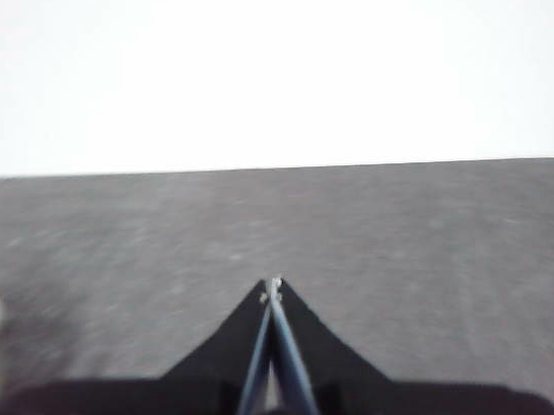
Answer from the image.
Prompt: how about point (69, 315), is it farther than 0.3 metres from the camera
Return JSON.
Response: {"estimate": true}

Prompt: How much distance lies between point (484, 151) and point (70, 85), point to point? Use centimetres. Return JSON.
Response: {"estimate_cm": 71.9}

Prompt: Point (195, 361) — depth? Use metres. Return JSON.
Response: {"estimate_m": 0.085}

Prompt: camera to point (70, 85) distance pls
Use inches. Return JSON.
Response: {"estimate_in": 30.7}

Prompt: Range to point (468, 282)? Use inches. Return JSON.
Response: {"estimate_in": 20.6}

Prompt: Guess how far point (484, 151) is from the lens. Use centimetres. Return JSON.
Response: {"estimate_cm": 79.5}

